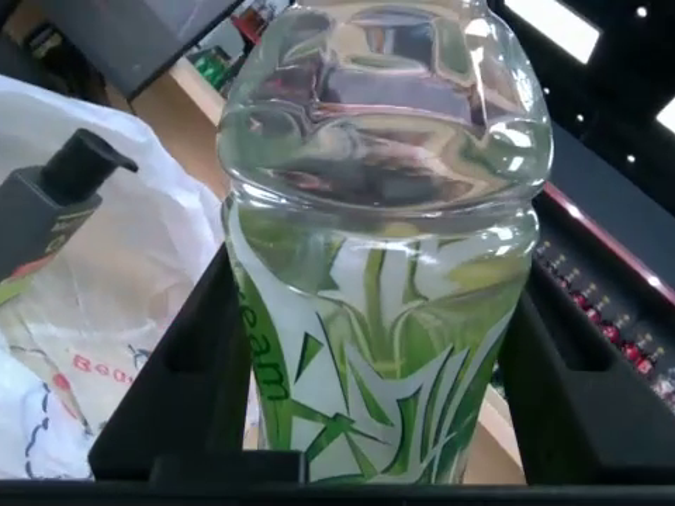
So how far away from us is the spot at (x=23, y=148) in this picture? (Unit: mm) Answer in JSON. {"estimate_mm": 280}
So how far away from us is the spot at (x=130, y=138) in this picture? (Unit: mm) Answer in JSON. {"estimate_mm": 323}
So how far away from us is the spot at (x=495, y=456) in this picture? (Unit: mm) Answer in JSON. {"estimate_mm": 474}
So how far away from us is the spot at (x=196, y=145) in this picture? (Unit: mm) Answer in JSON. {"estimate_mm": 670}
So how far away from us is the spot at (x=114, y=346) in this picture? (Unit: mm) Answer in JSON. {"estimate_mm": 362}
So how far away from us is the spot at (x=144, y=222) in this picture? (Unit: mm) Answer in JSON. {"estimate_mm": 389}
